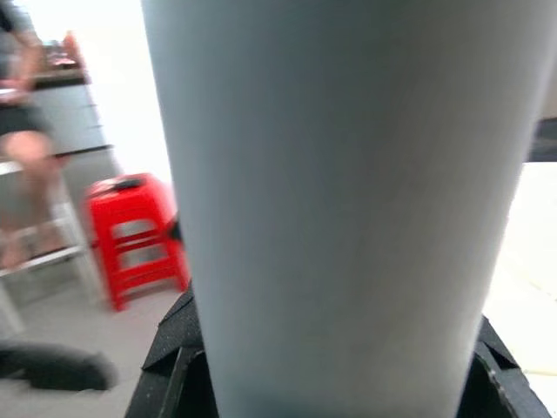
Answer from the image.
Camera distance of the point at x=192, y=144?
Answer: 46 mm
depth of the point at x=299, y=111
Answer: 39 mm
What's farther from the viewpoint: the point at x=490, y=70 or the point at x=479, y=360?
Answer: the point at x=479, y=360
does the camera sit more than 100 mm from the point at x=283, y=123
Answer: no
